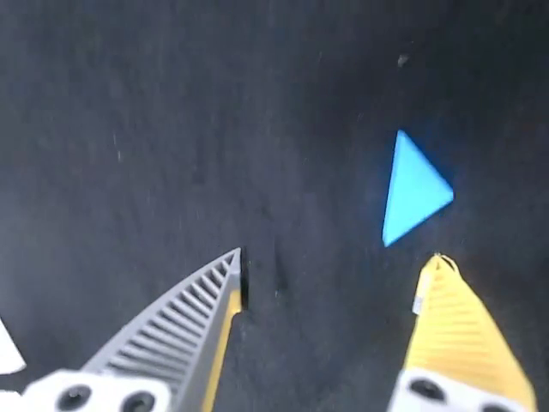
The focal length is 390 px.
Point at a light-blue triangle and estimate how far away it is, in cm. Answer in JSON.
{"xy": [413, 191], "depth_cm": 16.0}
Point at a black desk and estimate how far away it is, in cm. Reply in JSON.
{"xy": [172, 129], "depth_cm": 17.4}
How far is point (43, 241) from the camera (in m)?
0.204
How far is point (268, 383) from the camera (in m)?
0.207
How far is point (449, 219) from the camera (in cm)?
16.6
